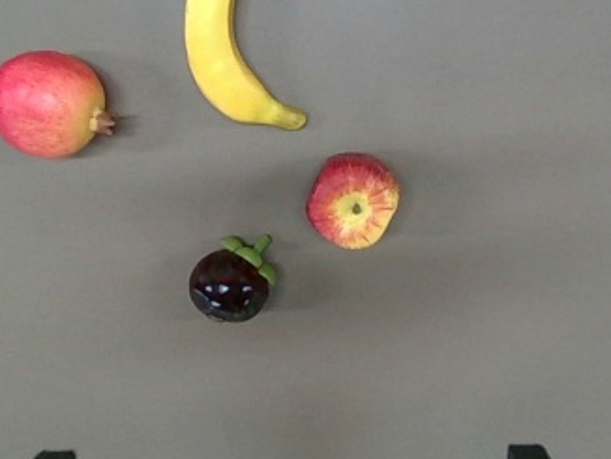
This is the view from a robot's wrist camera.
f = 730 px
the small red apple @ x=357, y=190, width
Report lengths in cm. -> 6 centimeters.
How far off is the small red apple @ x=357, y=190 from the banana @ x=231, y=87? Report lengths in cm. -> 12 centimeters.
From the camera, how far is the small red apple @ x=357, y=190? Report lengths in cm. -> 52 centimeters.
